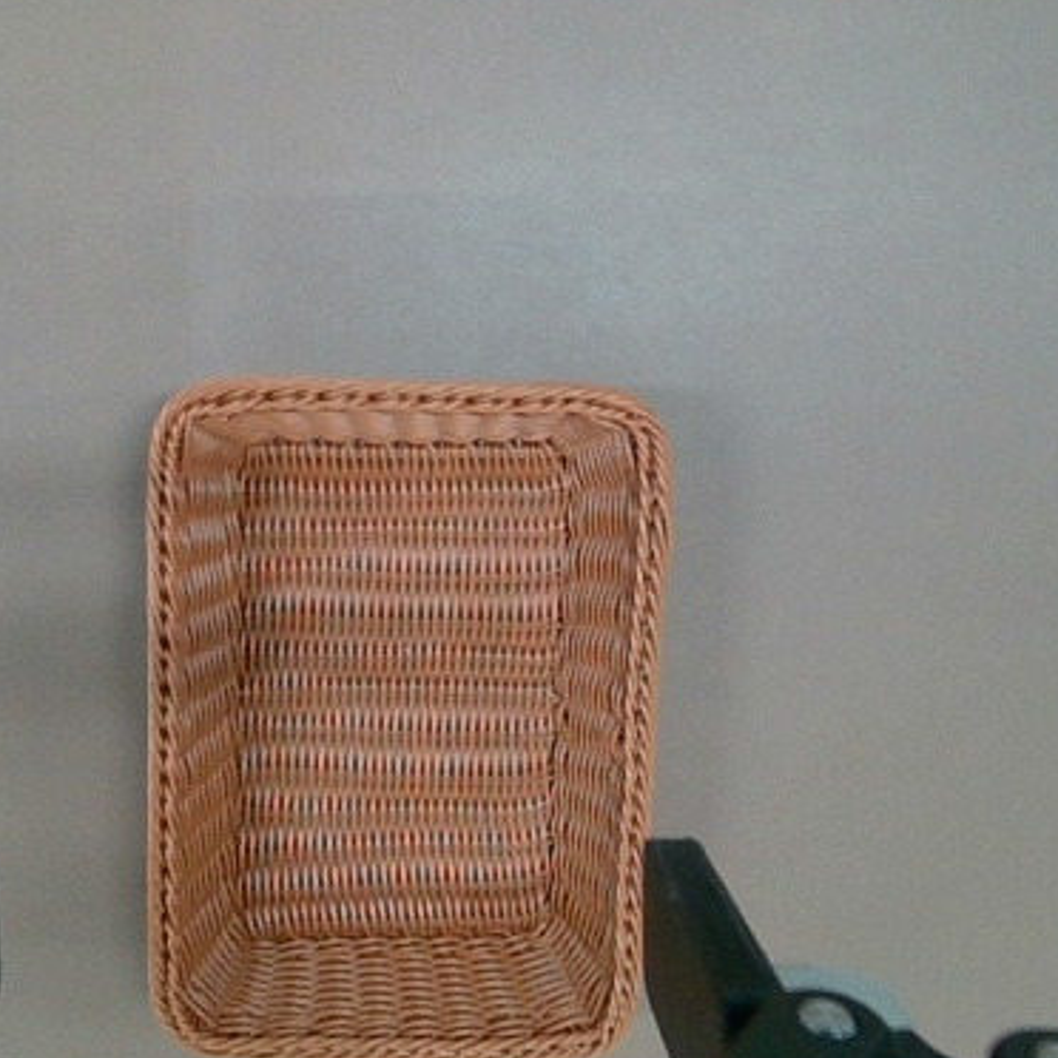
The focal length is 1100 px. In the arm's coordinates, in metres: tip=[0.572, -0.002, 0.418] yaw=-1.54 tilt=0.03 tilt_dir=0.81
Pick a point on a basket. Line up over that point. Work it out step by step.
Basket: at (408, 573)
Where the gripper would land: (380, 499)
Error right in the image ~ 0.014 m
Error up in the image ~ -0.038 m
Image right, in the arm's axes = (cos(yaw), sin(yaw)) = (cos(-1.54), sin(-1.54)) = (0.031, -1.000)
Image up, in the arm's axes = (-sin(yaw), cos(yaw)) = (1.000, 0.031)
Move = error right * image right + error up * image up = 0.014 * (0.031, -1.000) + (-0.038) * (1.000, 0.031) = (-0.038, -0.015) m
Goal = tip + move = (0.572, -0.002) + (-0.038, -0.015) = (0.534, -0.017) m
Distance to move = sqrt((-0.038)**2 + (-0.015)**2) = 0.041 m
Lined up before moving (within 0.02 m)? 0.041 >= 0.02, so no
